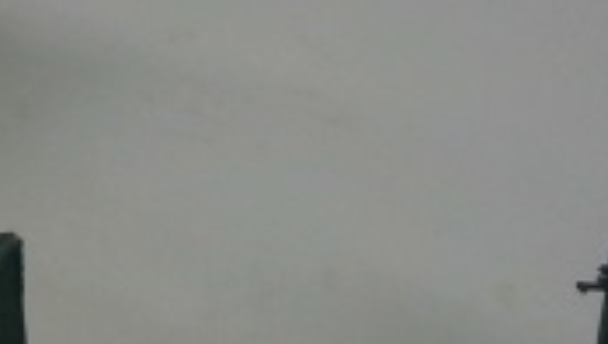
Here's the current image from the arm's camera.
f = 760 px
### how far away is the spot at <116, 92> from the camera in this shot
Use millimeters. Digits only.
266

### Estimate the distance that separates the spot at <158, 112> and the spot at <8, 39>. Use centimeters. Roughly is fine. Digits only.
8

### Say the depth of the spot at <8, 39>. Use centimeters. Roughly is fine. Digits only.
29

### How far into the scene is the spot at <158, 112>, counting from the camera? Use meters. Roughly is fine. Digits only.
0.26

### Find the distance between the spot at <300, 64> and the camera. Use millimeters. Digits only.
268

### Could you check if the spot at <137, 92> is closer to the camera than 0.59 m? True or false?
True

